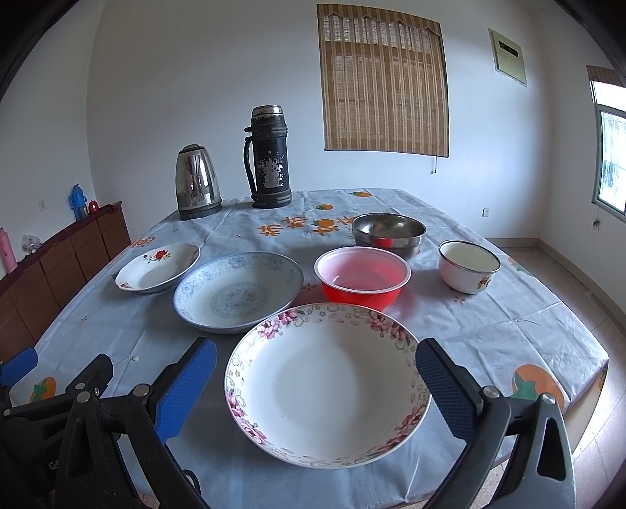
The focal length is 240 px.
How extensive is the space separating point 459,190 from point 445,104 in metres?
0.882

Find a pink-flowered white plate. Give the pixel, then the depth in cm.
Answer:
(327,386), 19.9 cm

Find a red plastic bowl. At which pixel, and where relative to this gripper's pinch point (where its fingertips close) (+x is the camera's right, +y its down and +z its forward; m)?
(362, 280), offset (0.067, -0.021, 0.211)

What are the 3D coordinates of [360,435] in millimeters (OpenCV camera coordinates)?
(35, 128, 150)

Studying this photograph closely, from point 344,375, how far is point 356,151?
2027 millimetres

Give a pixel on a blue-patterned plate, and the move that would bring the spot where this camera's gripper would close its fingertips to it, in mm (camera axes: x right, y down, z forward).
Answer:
(239, 296), offset (-107, 1, 193)

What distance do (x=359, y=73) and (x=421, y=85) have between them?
58.8 cm

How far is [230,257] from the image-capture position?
0.371m

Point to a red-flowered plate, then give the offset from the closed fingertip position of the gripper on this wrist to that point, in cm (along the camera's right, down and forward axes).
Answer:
(157,266), offset (-32.3, -4.2, 28.4)

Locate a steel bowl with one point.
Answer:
[387,231]

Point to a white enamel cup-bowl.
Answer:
(468,266)

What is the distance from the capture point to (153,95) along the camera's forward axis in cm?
139.7

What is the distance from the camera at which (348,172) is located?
1.943 metres

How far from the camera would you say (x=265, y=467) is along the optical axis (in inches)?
5.25

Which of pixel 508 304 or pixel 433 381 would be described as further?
pixel 508 304

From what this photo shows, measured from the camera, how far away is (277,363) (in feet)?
0.727

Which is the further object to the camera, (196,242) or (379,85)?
(379,85)

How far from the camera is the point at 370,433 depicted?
15.0cm

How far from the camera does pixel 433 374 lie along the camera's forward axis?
0.274 ft

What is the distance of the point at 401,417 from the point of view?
0.153 m

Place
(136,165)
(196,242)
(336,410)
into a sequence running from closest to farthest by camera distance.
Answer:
(336,410) < (196,242) < (136,165)

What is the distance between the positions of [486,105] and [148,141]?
3.380 m

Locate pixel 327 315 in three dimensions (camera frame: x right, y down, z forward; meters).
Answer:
(0.014, 0.050, 0.259)
